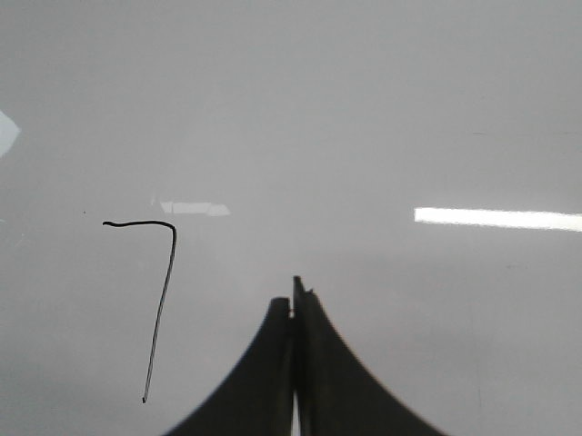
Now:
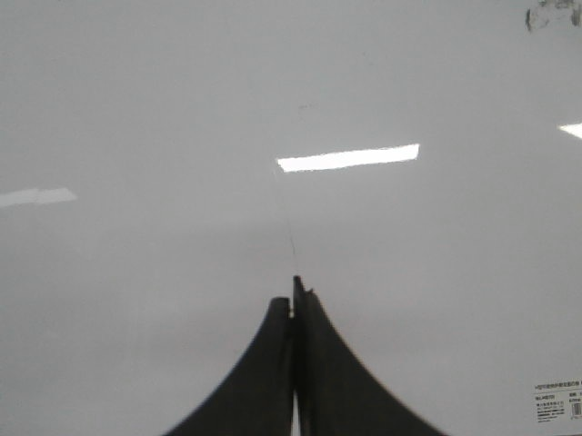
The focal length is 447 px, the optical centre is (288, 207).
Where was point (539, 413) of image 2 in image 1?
out of view
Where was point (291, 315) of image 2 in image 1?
on the gripper
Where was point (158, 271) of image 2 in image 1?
hidden
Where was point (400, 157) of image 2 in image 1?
out of view
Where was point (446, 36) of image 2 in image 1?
out of view
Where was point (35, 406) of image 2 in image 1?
out of view
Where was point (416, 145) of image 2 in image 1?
out of view
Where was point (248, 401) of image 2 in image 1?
on the gripper
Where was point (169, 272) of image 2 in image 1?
hidden
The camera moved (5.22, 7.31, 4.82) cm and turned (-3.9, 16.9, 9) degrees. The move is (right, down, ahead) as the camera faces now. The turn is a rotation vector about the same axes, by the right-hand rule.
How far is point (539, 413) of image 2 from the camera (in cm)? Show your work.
In image 1: out of view, so can't triangulate
Estimated depth ≈ 30.1 cm
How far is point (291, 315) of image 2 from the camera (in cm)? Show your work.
In image 1: it moves with the camera, so can't triangulate
Estimated depth ≈ 10.1 cm
